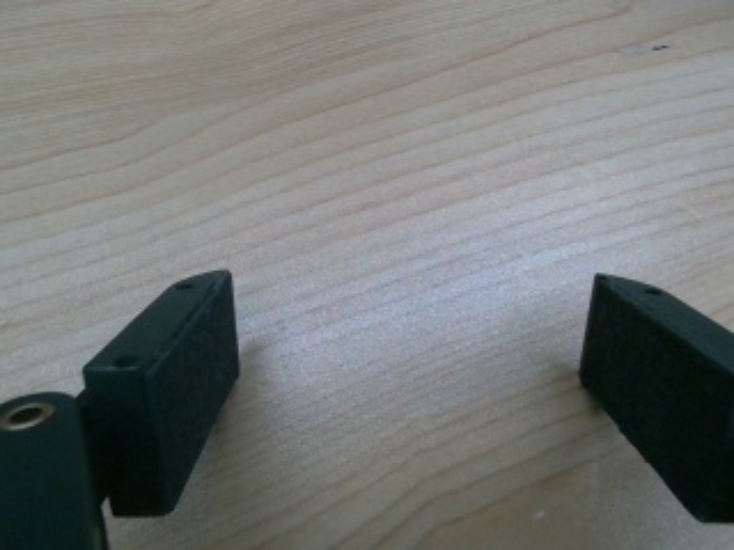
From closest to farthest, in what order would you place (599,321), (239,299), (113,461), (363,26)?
(113,461) → (599,321) → (239,299) → (363,26)

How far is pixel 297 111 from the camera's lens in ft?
0.474

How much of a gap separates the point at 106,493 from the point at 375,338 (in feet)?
0.205

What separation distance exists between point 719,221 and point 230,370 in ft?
0.414

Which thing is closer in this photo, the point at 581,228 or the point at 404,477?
the point at 404,477

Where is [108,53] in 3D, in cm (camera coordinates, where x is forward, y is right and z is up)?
(15.5, -8.1, 7.0)

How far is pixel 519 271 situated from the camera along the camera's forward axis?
121 millimetres

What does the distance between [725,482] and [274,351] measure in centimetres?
8.2

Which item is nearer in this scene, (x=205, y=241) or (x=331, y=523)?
(x=331, y=523)

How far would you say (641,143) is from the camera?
0.141 meters

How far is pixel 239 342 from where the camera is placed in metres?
0.112

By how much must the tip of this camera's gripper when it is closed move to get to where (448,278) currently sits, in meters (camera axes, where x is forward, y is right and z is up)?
(0.006, 0.011, 0.007)

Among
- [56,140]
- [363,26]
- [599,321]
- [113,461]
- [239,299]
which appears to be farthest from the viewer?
[363,26]

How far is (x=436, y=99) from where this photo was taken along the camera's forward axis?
148 millimetres

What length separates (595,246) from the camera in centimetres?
12.5

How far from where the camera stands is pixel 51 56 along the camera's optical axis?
0.506ft

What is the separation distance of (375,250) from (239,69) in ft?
0.251

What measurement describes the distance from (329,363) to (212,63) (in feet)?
0.341

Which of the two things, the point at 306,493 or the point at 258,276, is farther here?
the point at 258,276

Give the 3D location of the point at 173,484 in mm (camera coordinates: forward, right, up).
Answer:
(65, -25, -28)

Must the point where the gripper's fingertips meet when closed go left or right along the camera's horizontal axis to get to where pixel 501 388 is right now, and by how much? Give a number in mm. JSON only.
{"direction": "right", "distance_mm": 20}

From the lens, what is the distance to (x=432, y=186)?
5.21 inches

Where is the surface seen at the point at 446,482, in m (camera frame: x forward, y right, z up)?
(0.099, 0.016, -0.041)

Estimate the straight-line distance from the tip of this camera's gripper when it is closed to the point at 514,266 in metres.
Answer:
0.030

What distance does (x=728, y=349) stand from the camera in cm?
6.4

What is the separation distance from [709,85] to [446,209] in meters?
0.097

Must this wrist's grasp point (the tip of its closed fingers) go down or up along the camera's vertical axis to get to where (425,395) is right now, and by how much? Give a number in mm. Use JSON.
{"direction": "down", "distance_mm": 18}
